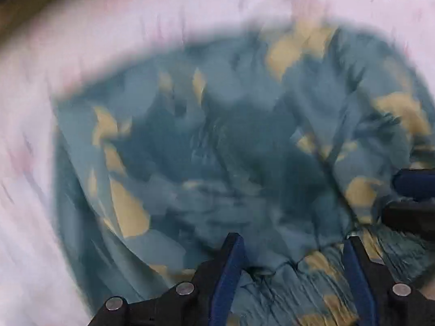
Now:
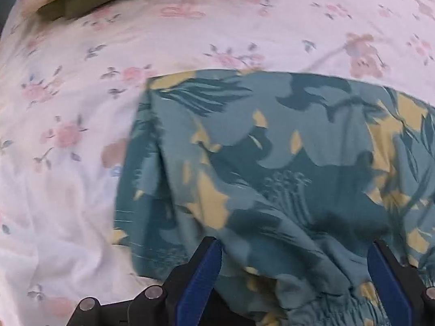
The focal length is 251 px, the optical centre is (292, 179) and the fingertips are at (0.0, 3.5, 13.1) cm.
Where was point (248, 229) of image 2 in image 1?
[172, 224]
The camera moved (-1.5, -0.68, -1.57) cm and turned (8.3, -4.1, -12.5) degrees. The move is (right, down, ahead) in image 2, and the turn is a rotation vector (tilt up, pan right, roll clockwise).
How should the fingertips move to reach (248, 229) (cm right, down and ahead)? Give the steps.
Match in image 1: (172, 224)
Lens distortion: too large to triangulate
Depth by eye ≈ 12.0 cm
Right of the camera = (x - centre x) * depth / focal length = (248 - 292) * 12.0 / 251 = -2.1 cm
Down from the camera = (y - centre y) * depth / focal length = (229 - 179) * 12.0 / 251 = 2.4 cm
Offset = (right, down, depth) - fingertips = (-2.1, 2.4, 12.0) - (0.0, 3.5, 13.1) = (-2.1, -1.1, -1.1) cm
Between the fingers? maybe
